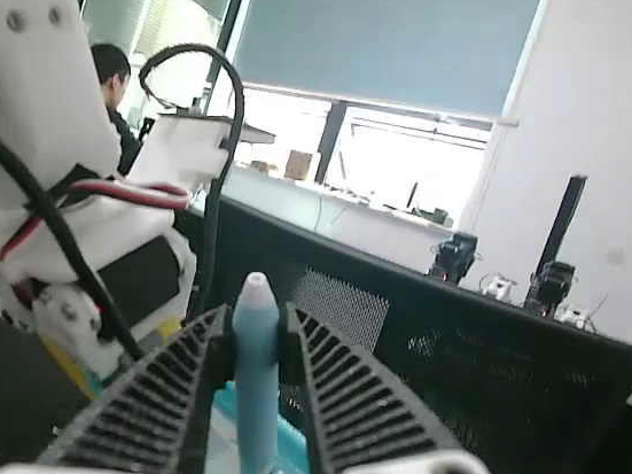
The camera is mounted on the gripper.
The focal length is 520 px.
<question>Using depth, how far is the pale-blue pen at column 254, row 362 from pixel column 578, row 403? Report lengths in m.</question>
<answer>The Euclidean distance from the pale-blue pen at column 254, row 362 to pixel column 578, row 403 measures 0.42 m.</answer>
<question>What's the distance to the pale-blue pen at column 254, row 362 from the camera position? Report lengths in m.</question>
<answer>The pale-blue pen at column 254, row 362 lies at roughly 0.12 m from the camera.</answer>
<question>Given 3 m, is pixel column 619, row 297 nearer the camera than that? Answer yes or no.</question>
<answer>yes</answer>
